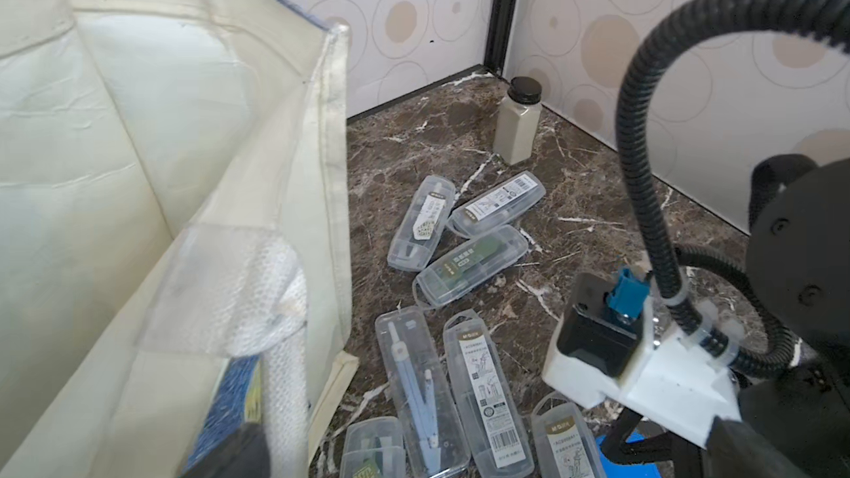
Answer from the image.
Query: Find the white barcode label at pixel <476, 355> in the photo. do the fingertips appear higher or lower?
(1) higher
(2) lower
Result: (2)
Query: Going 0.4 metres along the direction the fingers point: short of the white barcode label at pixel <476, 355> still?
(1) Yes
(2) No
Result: (2)
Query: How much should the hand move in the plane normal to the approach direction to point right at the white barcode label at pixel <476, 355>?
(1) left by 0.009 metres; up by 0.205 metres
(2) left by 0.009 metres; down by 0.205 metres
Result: (2)
